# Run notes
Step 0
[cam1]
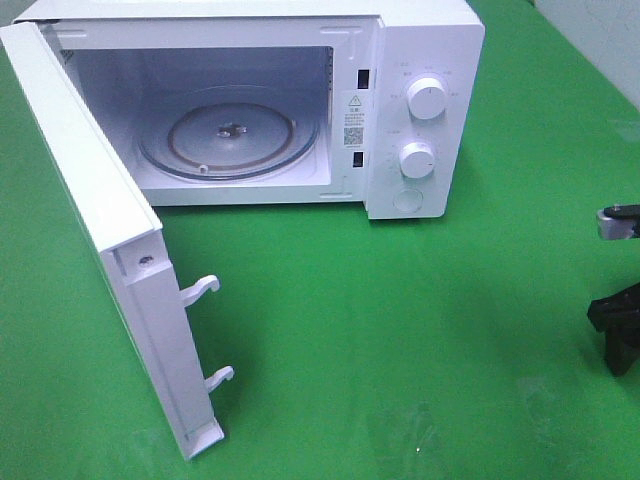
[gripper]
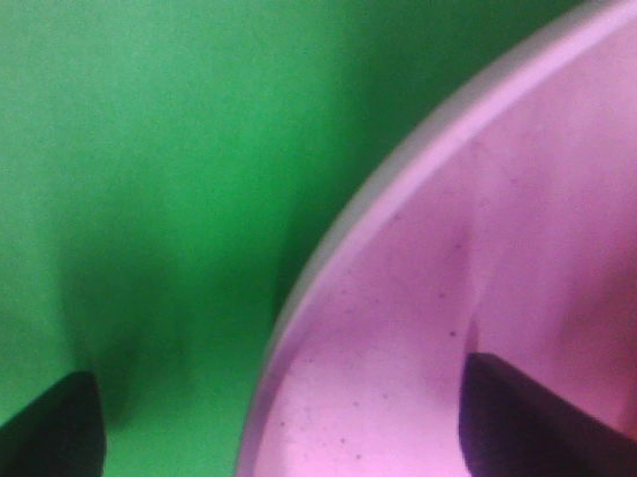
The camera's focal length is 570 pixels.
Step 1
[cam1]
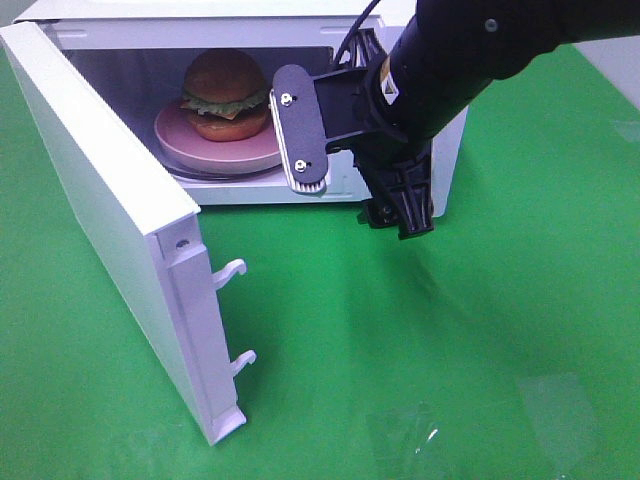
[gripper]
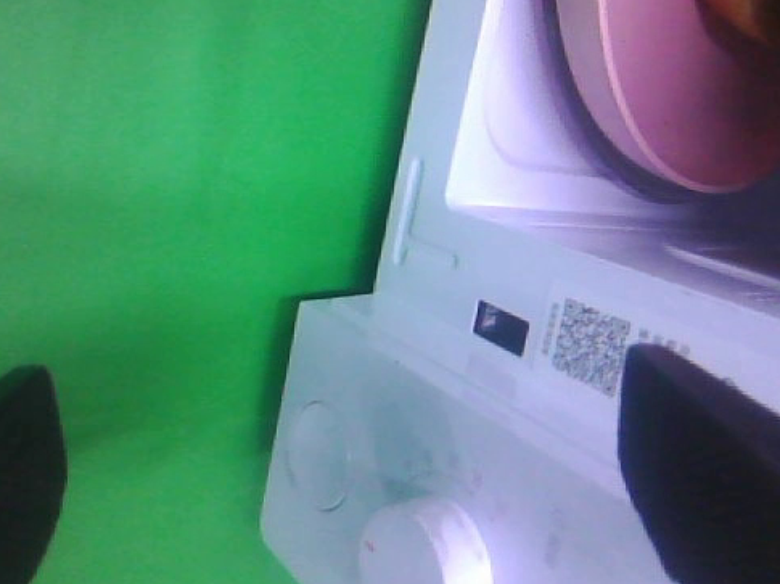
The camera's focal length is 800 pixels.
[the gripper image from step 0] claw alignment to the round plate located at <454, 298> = right: 3.6 centimeters / up: 2.4 centimeters
